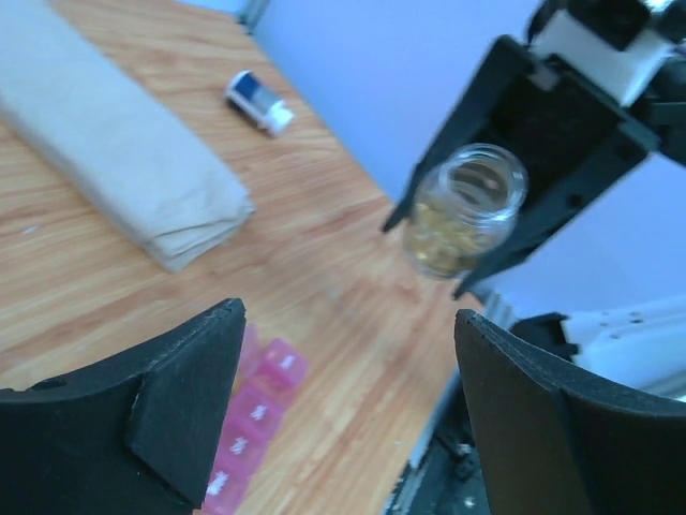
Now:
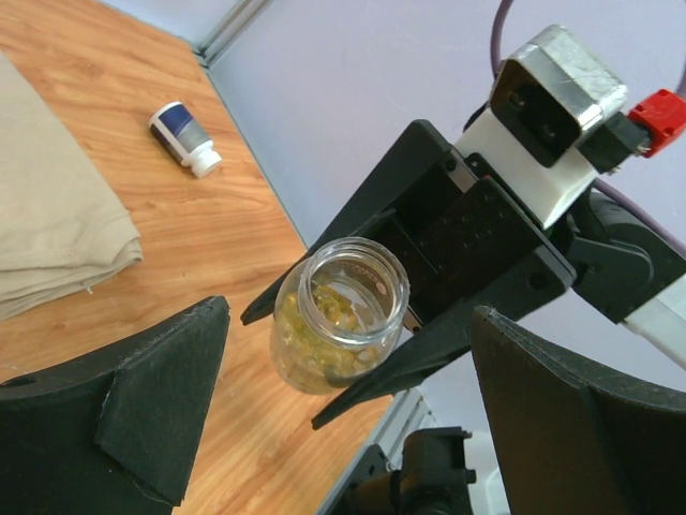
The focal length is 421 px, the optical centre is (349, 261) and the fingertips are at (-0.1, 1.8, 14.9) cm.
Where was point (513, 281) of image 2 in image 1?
[601, 158]
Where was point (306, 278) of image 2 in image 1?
[447, 177]
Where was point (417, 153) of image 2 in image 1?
[502, 65]
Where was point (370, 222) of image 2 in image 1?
[470, 132]
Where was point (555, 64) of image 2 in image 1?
out of view
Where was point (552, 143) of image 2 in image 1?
[623, 29]
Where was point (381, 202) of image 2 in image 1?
[477, 114]
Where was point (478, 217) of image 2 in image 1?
[562, 110]
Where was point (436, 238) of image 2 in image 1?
[525, 137]
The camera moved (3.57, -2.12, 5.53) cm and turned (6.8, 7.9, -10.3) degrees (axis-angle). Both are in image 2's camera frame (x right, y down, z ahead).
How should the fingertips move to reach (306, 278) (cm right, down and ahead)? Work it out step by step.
Match in image 1: (447, 177)
Lens distortion: small
Corrected for the turn = (447, 177) rotated by (-6.8, -7.9, 10.3) degrees = (395, 242)
Parallax in x = 395 − 306 = 89 px
Pixels from centre = 395 − 349 = 46 px
Depth = (focal length × move right − pixels from centre × move ahead) / parallax = (421 × 3.57 − 46 × 5.53) / 89 = (1502.97 − 254.38) / 89 = 1248.59 / 89 = 14.0 cm
Right of the camera = (x − centre x) × depth / focal length = (306 − 349) × 14.0 / 421 = -1.4 cm
Down from the camera = (y − centre y) × depth / focal length = (278 − 261) × 14.0 / 421 = 0.6 cm
Offset = (right, down, depth) − fingertips = (-1.4, 0.6, 14.0) − (-0.1, 1.8, 14.9) = (-1.3, -1.2, -0.9) cm
If I closed now, would that point be between the fingertips? maybe
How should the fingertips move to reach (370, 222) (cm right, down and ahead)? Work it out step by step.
Match in image 1: (470, 132)
Lens distortion: small
Corrected for the turn = (470, 132) rotated by (-6.8, -7.9, 10.3) degrees = (423, 205)
Parallax in x = 423 − 370 = 53 px
Pixels from centre = 423 − 349 = 74 px
Depth = (focal length × move right − pixels from centre × move ahead) / parallax = (421 × 3.57 − 74 × 5.53) / 53 = (1502.97 − 409.22) / 53 = 1093.75 / 53 = 20.6 cm
Right of the camera = (x − centre x) × depth / focal length = (370 − 349) × 20.6 / 421 = 1.0 cm
Down from the camera = (y − centre y) × depth / focal length = (222 − 261) × 20.6 / 421 = -1.9 cm
Offset = (right, down, depth) − fingertips = (1.0, -1.9, 20.6) − (-0.1, 1.8, 14.9) = (1.1, -3.7, 5.7) cm
If I closed now, would that point be between the fingertips? no
